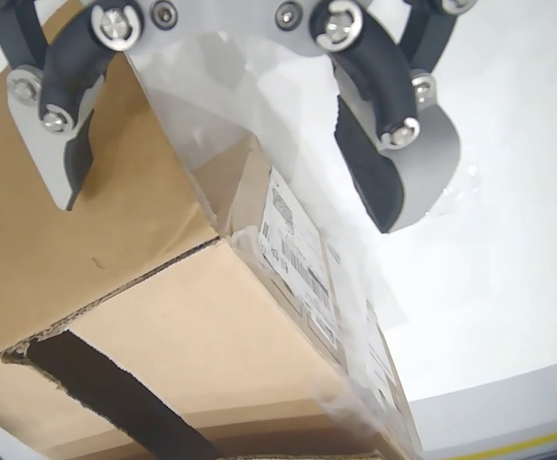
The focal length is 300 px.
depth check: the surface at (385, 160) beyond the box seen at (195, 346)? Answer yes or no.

no

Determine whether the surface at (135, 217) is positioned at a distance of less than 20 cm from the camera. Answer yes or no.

yes

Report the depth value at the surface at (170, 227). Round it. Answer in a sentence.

Its depth is about 11 cm.

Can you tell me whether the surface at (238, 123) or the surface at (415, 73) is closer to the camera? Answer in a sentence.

That's the surface at (415, 73).

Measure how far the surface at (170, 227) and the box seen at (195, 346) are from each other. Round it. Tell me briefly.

Straight line: 6 cm.

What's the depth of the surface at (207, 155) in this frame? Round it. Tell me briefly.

Roughly 25 cm from the viewpoint.

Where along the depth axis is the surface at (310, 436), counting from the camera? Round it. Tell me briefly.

Looks like 17 cm.

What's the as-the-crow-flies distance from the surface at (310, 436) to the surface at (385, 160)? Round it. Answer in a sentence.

That's roughly 16 cm.

